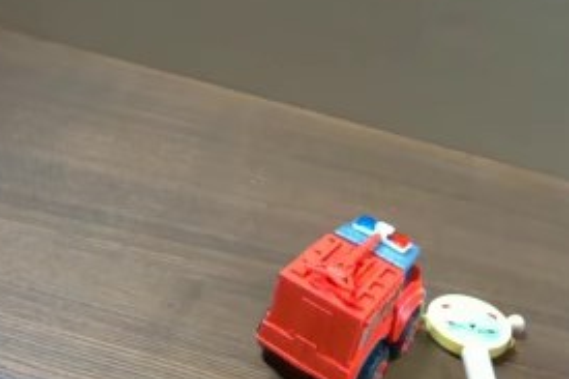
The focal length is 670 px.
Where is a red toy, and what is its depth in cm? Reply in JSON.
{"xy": [340, 322], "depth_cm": 29.7}
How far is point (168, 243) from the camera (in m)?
0.41
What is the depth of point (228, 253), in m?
0.41
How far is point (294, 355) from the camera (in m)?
0.32
